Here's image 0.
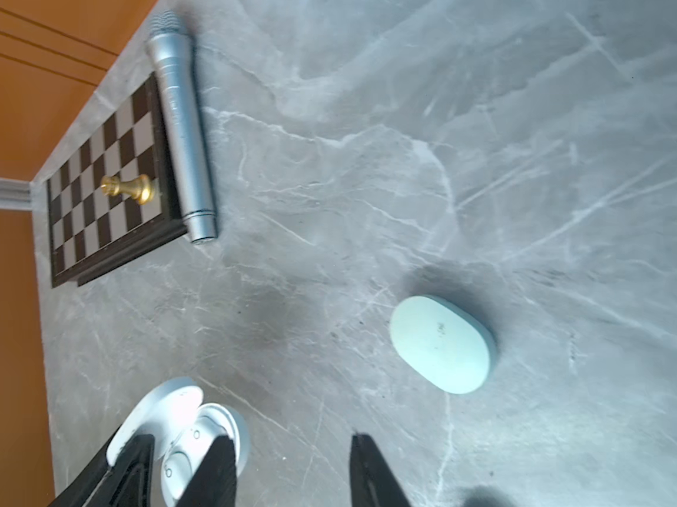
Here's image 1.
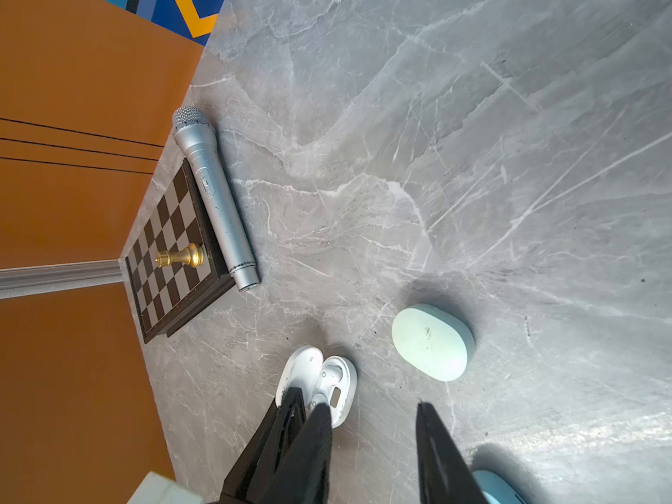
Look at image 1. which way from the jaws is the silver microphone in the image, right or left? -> Left.
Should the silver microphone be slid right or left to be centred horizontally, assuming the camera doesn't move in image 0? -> Right.
